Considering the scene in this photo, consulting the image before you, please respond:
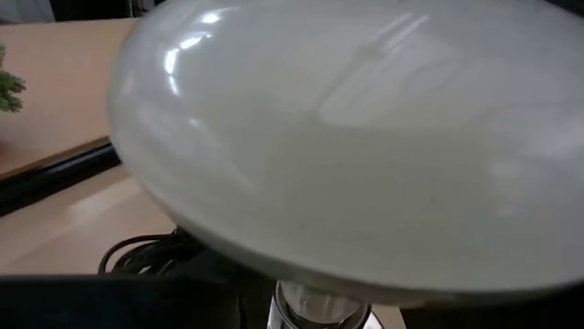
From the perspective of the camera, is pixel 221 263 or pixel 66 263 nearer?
pixel 221 263

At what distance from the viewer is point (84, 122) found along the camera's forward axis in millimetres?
379

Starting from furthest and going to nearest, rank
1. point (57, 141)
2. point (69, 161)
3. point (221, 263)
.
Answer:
point (57, 141)
point (69, 161)
point (221, 263)

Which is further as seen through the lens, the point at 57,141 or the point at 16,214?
the point at 57,141

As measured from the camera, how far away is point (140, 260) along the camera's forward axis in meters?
0.173

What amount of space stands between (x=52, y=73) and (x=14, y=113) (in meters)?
0.174

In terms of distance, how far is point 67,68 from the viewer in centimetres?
54.1

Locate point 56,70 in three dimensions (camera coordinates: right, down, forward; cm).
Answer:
(-42.7, -17.2, 52.3)

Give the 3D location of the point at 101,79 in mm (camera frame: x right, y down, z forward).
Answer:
(-335, -153, 507)

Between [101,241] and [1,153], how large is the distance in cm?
19.8

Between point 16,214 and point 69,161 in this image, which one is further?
point 69,161

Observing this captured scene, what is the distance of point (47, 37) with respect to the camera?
2.323ft

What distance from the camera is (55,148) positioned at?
0.323 metres

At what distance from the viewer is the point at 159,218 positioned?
0.246 meters

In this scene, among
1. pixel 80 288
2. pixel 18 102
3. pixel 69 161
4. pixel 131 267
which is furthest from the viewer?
pixel 18 102

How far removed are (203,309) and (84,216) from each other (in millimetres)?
257

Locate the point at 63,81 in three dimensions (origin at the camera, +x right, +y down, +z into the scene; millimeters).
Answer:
(-384, -142, 485)

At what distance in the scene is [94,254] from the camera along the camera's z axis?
21.1cm

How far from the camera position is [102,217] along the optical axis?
0.241 meters

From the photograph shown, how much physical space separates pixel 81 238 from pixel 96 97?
30.7 centimetres

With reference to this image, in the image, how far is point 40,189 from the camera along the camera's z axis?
248 millimetres

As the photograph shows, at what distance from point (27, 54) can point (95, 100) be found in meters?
0.312

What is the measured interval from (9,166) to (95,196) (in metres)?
0.114
